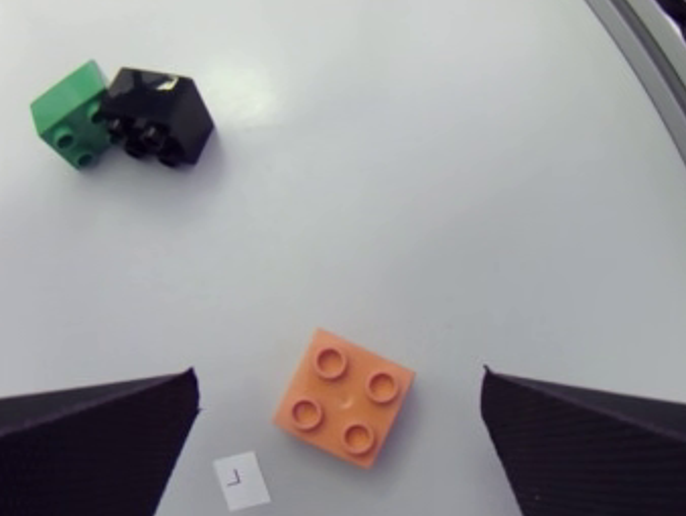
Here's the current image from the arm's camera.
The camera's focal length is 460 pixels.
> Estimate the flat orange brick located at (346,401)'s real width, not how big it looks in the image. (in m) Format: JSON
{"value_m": 0.031}
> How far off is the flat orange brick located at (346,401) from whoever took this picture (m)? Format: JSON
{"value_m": 0.127}
